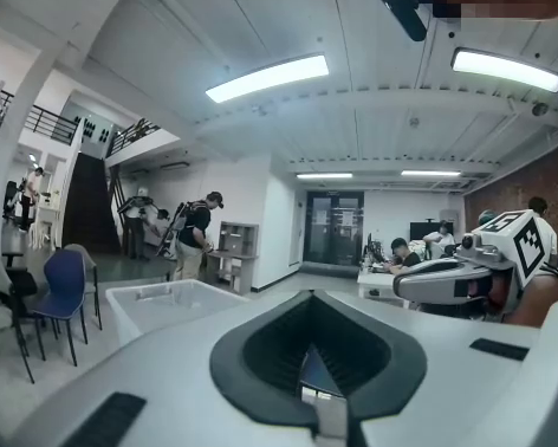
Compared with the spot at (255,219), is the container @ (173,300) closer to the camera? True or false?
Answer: true
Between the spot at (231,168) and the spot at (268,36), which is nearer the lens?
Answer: the spot at (268,36)
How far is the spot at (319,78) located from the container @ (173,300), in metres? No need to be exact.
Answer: 2.3m
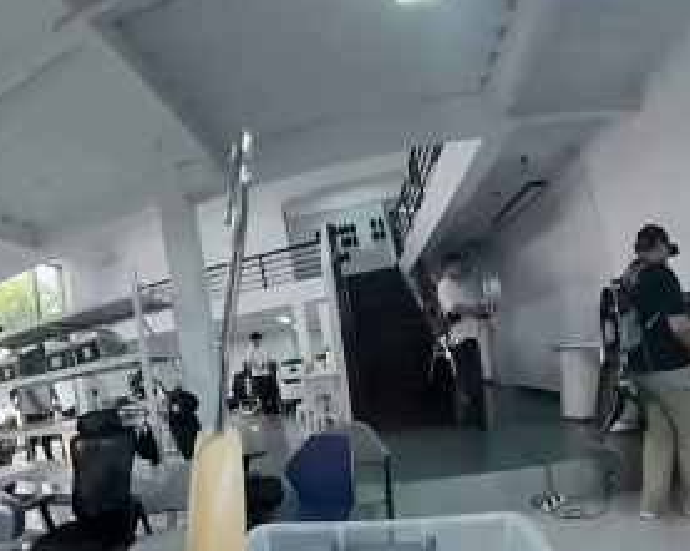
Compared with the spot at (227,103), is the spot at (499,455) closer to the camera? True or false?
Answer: false
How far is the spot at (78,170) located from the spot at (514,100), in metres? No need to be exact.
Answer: 3.1m
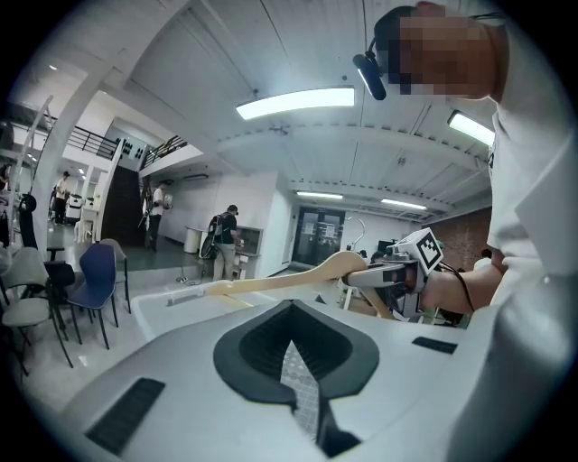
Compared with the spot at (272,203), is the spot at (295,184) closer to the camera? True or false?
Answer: false
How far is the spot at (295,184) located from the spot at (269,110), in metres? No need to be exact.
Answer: 2.7m
